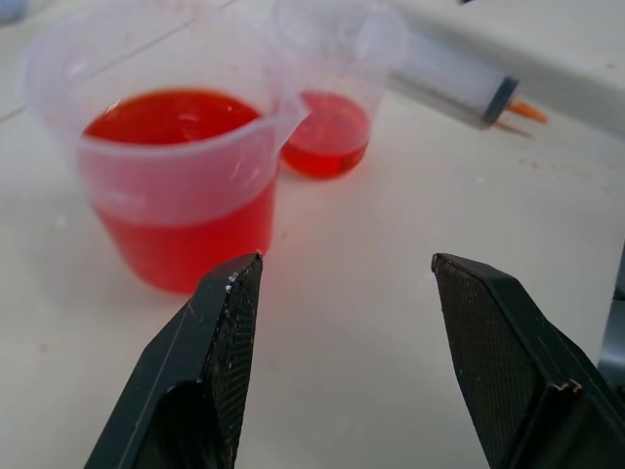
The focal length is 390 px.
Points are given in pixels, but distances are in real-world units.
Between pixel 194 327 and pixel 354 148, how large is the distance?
20.0cm

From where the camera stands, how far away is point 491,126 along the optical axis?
0.306m

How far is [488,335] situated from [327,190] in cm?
18.6

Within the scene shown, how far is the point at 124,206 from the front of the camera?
0.477 feet

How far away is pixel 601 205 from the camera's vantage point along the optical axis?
0.271m

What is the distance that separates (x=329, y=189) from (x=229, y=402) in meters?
0.194

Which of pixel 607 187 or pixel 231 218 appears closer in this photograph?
pixel 231 218

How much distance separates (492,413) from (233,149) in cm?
11.1

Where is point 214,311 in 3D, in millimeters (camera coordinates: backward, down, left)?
(-68, 13, 17)

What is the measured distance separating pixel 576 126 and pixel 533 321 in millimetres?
333

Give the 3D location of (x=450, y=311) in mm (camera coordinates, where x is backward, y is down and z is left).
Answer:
(-94, 18, -34)

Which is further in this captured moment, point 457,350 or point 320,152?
point 320,152

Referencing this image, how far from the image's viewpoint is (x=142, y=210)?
14.5cm

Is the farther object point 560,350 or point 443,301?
point 443,301

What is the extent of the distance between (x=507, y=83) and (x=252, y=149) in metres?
0.255

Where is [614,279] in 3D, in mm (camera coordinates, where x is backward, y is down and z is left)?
(-236, 27, -189)

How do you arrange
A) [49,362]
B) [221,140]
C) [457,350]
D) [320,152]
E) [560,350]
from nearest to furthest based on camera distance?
1. [560,350]
2. [457,350]
3. [221,140]
4. [49,362]
5. [320,152]

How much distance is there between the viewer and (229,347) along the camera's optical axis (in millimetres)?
70

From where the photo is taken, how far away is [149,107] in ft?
0.602

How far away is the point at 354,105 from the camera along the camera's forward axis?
24.7 cm

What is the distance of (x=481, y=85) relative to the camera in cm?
33.5

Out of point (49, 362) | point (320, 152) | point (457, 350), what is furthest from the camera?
point (320, 152)

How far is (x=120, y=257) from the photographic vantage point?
0.665 ft
